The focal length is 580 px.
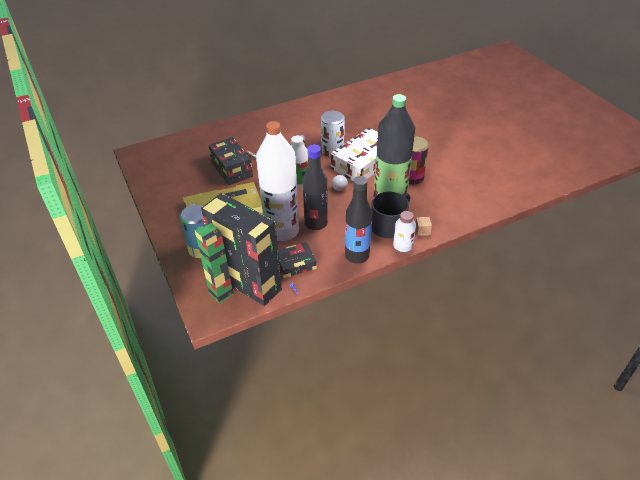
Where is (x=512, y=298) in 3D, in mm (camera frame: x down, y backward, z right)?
(219, -2156, 721)

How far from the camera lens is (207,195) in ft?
5.00

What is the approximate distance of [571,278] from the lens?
222.1 cm

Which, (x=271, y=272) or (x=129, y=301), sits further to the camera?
(x=129, y=301)

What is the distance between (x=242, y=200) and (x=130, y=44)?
8.614 ft

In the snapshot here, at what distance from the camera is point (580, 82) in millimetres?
3245

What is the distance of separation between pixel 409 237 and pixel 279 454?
32.54 inches

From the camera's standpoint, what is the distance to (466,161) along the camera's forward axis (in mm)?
1650

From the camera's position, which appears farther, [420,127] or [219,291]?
[420,127]

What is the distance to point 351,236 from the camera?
1319mm

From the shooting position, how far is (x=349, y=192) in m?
1.56

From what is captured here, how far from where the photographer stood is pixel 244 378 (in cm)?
193.2

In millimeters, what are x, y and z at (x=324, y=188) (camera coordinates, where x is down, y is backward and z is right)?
(-123, -1376, 11)

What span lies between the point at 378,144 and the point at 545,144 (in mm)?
613

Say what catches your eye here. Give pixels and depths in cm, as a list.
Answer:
- bottle (394,149): 136.3 cm

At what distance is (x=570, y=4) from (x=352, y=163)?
3247 millimetres

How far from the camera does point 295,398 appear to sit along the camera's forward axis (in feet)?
6.16

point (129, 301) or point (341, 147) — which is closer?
point (341, 147)
